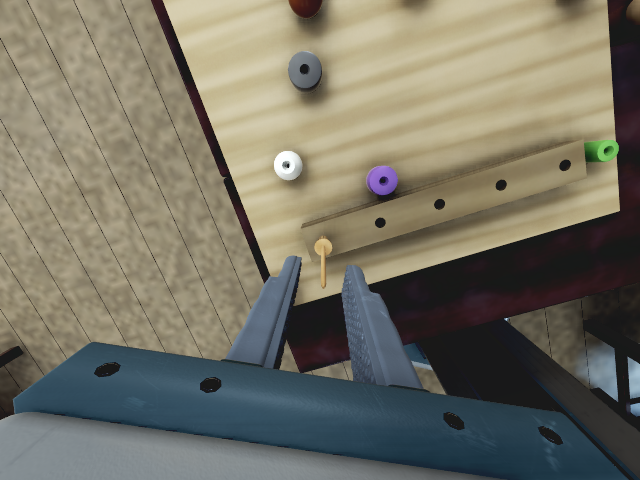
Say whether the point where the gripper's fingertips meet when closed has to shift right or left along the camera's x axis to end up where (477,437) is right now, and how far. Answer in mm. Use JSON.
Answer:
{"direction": "right", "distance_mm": 34}

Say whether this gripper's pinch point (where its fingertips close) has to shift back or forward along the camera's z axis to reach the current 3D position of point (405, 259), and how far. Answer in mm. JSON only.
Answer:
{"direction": "forward", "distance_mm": 135}

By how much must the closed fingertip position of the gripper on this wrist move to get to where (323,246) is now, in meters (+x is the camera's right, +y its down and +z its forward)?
(0.002, -0.020, 0.068)

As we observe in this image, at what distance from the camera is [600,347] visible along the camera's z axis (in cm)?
122.7

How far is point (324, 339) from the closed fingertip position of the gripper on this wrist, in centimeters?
20.5

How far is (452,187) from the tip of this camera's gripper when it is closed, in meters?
0.18

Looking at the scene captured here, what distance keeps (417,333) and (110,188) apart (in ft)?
4.01

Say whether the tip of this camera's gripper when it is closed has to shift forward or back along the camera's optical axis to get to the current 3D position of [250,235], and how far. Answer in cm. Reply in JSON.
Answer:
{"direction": "forward", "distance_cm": 13.8}

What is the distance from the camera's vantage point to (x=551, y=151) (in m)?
0.28

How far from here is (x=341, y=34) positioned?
28.3 centimetres

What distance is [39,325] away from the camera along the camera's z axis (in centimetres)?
122.8

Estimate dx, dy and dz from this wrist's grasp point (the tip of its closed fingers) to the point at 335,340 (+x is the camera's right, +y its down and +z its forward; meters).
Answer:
(0.020, 0.111, 0.173)

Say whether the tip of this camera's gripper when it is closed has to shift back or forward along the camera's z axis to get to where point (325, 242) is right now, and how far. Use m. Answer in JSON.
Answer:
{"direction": "forward", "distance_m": 0.071}

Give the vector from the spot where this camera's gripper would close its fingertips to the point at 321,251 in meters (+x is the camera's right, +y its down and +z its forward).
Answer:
(0.000, -0.016, 0.055)

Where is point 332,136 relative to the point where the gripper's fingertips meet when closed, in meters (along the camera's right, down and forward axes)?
(0.012, -0.141, 0.101)

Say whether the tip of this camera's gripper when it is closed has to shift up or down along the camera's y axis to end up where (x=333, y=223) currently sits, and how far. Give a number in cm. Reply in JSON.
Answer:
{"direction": "up", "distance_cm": 4.5}

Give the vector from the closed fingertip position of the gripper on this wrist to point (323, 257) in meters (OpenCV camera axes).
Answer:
(0.002, -0.011, 0.034)

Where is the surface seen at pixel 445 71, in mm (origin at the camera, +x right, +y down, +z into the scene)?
(132, -177, 290)

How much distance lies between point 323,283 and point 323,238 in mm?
96
